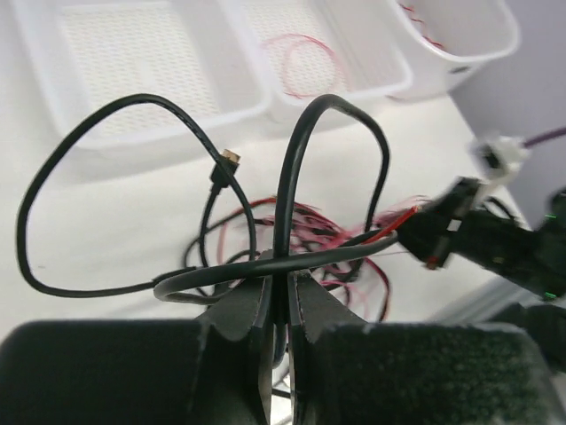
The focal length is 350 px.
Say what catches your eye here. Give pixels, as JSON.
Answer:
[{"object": "black cable", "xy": [285, 177]}]

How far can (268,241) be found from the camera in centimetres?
51.1

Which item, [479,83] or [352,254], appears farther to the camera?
[479,83]

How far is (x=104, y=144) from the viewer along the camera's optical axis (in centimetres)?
38.9

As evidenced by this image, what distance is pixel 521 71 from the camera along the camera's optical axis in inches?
27.23

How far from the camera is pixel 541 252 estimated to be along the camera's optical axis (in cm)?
31.8

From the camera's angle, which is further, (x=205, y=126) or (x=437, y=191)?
(x=437, y=191)

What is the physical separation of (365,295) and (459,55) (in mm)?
593

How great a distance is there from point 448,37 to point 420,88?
227 millimetres

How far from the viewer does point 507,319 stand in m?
0.54

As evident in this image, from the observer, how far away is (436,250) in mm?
392

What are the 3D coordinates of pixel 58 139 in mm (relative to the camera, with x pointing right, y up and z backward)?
(-313, 101, -476)

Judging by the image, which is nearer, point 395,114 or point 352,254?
point 352,254

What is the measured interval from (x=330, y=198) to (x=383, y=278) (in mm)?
152

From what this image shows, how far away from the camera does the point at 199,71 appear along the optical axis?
22.75 inches

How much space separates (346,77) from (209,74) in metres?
0.27

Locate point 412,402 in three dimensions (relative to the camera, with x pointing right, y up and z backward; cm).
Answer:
(1.1, -1.6, -2.9)

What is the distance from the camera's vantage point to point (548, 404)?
28mm
